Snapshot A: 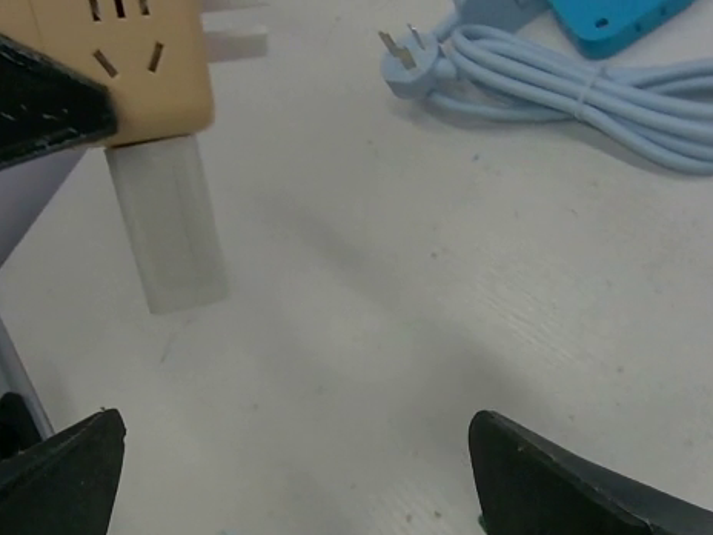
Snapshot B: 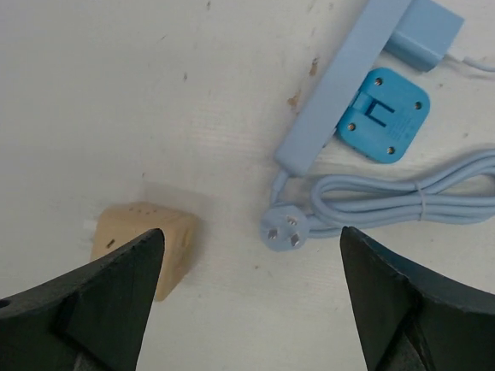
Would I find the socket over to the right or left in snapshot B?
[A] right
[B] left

A

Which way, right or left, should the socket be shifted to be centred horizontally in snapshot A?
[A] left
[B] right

B

